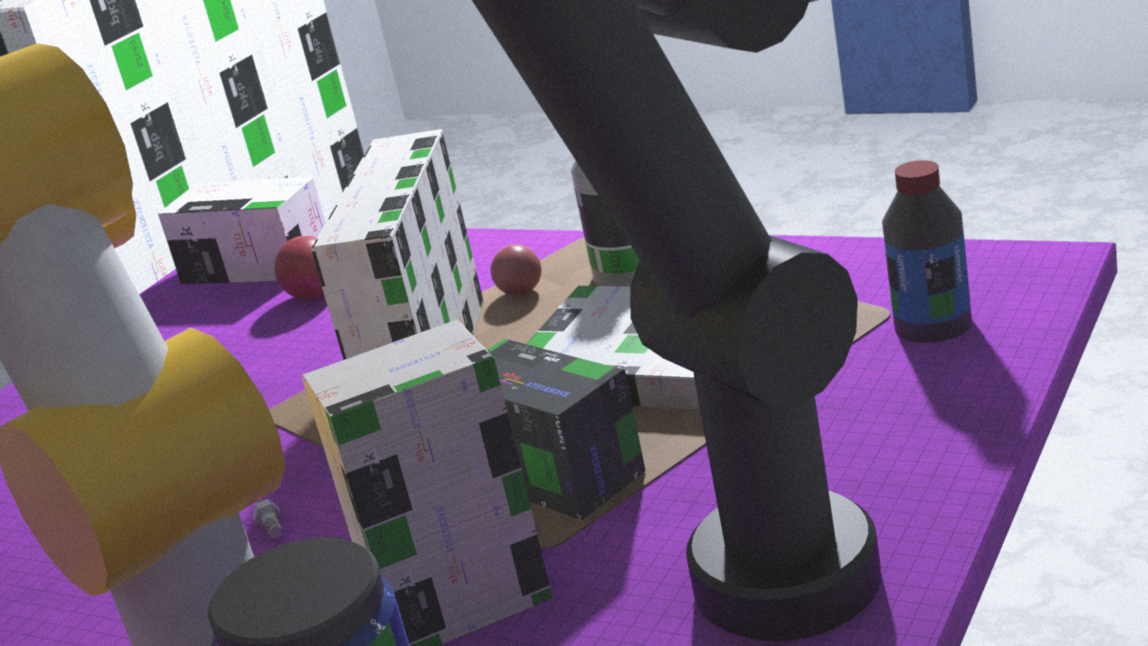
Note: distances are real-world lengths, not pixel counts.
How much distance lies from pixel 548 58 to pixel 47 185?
0.876ft

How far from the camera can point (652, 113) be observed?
726mm

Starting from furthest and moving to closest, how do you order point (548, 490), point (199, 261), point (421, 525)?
point (199, 261) > point (548, 490) > point (421, 525)

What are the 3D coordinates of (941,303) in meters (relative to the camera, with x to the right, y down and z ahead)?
(0.257, -0.013, 1.115)

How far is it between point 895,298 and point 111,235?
21.18 inches

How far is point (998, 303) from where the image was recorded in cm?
116.2

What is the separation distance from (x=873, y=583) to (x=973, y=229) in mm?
2243

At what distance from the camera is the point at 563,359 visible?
1040 mm

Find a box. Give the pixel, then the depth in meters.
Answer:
(432, 480), 0.882 meters

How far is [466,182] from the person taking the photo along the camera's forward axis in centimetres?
378.7

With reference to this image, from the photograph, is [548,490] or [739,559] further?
[548,490]

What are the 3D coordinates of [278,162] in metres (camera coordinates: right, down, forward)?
(-0.490, -0.266, 2.644)

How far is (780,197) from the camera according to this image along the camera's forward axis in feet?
10.954

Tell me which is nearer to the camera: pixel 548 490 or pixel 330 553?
pixel 330 553

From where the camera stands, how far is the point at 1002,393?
1049mm

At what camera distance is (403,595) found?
0.900 m

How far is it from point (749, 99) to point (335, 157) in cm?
139.6

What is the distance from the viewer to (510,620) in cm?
93.0
